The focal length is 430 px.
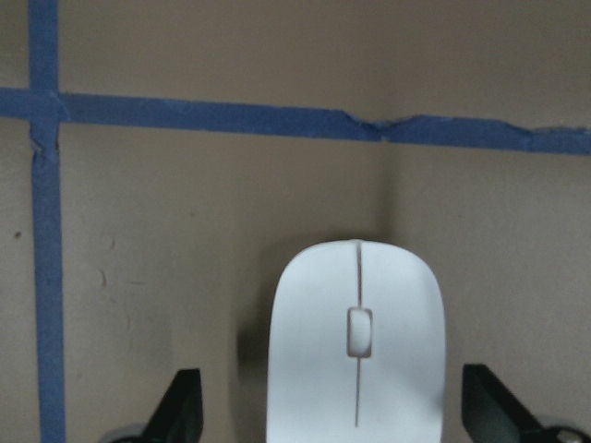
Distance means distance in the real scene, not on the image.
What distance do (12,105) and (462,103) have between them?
0.507 feet

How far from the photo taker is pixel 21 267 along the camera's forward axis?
0.156m

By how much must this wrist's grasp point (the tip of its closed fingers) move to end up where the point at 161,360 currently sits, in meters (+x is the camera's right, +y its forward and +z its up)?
(-0.063, 0.000, 0.006)

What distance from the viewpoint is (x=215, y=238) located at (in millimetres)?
154

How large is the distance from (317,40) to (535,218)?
9.8cm

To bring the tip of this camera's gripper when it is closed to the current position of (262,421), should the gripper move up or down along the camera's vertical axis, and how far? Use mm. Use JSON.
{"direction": "down", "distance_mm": 19}

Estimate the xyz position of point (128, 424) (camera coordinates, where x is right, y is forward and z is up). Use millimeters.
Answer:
(-65, 164, -78)

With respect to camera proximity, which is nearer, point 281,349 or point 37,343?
point 281,349

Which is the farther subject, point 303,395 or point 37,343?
point 37,343

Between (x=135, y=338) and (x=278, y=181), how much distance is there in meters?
0.079

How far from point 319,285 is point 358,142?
0.051 m

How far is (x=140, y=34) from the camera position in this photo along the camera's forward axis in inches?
5.67

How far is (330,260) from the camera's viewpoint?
0.455ft

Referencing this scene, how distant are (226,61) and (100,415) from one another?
0.140 meters

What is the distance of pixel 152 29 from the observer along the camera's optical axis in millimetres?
144

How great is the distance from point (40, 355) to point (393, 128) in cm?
15.4

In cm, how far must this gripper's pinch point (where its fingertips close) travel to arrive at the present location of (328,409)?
2.3

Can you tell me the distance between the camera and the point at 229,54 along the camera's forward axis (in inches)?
5.70

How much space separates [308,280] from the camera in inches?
5.43

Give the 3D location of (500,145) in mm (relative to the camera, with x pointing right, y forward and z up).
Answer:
(70, 148, 26)

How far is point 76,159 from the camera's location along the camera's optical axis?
15.0cm

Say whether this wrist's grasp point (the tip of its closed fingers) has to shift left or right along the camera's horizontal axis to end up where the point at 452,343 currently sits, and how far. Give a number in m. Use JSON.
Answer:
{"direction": "right", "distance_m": 0.045}

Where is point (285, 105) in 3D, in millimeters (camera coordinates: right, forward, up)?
(-4, 147, 40)

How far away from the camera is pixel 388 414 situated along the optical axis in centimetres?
13.7
